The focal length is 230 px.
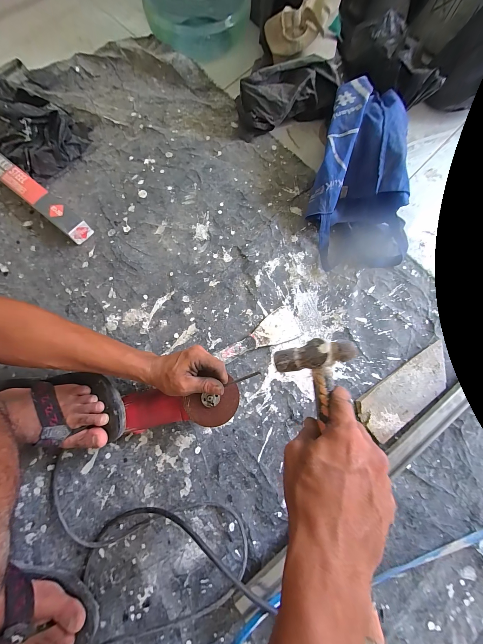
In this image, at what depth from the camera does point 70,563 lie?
1.280 ft

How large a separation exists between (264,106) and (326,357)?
56.5 centimetres

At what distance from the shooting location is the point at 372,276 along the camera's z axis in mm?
493

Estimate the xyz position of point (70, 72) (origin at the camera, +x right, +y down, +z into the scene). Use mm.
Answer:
(-417, -607, 563)

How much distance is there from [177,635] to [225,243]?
69.3 centimetres

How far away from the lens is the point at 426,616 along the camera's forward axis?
1.246 feet

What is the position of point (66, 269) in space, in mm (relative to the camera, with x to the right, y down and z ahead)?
(-374, -111, 492)

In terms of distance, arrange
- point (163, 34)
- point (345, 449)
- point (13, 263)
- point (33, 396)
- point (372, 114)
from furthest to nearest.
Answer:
point (163, 34), point (13, 263), point (372, 114), point (33, 396), point (345, 449)

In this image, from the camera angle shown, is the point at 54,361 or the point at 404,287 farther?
the point at 404,287

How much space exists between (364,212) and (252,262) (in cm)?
25.7

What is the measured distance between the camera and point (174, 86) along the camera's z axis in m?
0.59

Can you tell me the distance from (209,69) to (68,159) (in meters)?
0.45

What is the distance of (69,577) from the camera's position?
0.38 m

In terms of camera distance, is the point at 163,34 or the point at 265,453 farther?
the point at 163,34

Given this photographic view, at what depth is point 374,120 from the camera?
0.45 metres

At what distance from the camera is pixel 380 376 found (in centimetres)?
45.3

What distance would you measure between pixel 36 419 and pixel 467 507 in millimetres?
745

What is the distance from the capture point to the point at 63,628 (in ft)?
1.14

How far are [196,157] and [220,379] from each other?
0.53m

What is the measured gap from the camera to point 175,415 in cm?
38.6

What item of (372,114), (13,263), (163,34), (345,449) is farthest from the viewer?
(163,34)

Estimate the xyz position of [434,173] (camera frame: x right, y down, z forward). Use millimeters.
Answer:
(460, -354, 551)
